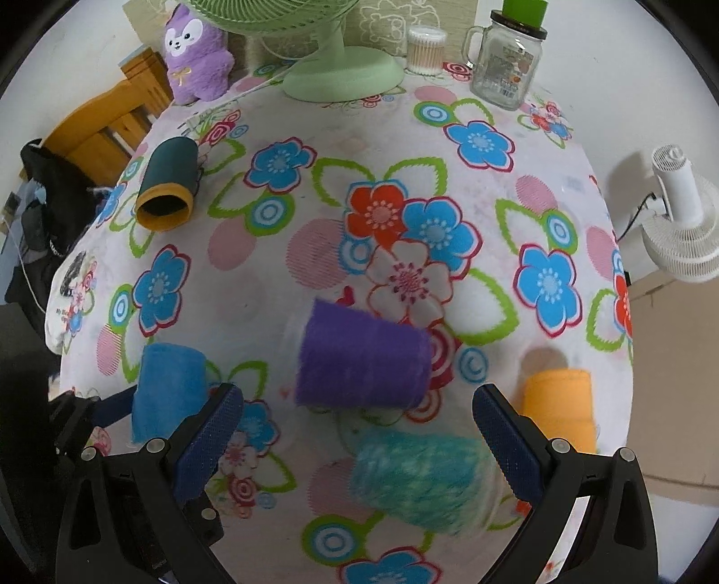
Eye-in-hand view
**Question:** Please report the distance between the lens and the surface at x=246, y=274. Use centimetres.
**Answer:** Estimated at 22.2 centimetres.

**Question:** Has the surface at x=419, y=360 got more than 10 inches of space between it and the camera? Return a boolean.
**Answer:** false

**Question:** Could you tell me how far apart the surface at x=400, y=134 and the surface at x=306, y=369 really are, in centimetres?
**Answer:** Around 25.9 centimetres.

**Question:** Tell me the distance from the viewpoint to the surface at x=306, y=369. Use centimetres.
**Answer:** That's 13.1 centimetres.

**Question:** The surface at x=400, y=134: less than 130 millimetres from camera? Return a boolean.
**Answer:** false

